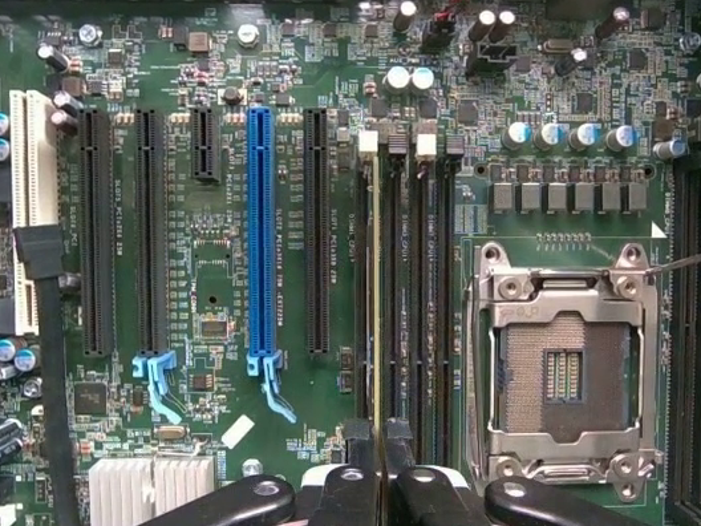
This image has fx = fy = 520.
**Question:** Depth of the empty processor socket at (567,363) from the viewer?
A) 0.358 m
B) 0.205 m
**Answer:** B) 0.205 m

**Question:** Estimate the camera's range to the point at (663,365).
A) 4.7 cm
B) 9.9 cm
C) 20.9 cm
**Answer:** C) 20.9 cm

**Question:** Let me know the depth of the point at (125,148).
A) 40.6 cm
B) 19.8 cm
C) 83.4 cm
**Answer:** B) 19.8 cm

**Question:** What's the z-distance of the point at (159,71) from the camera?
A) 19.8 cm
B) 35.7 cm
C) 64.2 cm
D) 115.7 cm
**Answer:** A) 19.8 cm

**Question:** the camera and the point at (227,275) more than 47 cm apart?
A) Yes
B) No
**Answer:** B) No

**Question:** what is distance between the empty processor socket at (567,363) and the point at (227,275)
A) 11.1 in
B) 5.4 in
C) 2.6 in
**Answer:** B) 5.4 in

